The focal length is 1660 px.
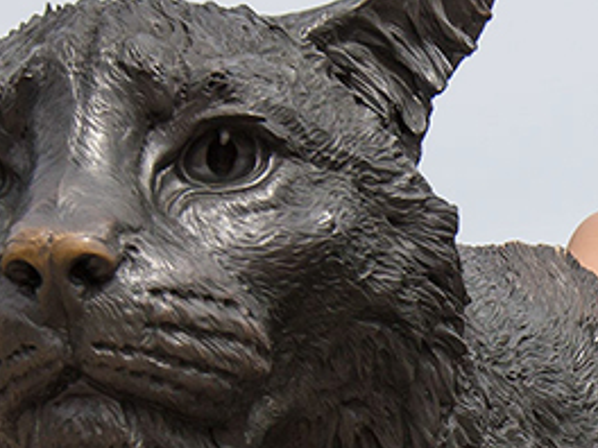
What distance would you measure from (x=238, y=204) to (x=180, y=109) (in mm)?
143

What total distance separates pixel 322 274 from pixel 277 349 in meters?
0.11

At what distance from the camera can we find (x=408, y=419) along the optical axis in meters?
2.17

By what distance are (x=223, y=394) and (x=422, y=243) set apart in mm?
355

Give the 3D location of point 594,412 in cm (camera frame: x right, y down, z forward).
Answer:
(45, 28, 248)

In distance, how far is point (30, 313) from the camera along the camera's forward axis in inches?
74.7

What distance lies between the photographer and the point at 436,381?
7.15ft

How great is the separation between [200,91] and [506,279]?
80cm

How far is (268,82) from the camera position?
2104 millimetres

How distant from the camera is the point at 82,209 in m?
1.90

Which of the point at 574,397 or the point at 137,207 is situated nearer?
the point at 137,207

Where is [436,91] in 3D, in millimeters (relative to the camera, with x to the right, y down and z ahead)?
(188, -182, 2286)

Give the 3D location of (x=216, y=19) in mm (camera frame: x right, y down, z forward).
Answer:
(-108, -268, 2198)

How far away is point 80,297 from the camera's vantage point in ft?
6.12

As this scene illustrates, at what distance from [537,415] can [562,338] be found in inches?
7.1

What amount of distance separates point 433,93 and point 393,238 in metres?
0.27

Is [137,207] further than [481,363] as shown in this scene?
No

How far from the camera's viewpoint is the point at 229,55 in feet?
6.95

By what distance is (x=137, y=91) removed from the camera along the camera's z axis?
206 centimetres

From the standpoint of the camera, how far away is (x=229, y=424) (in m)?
2.01
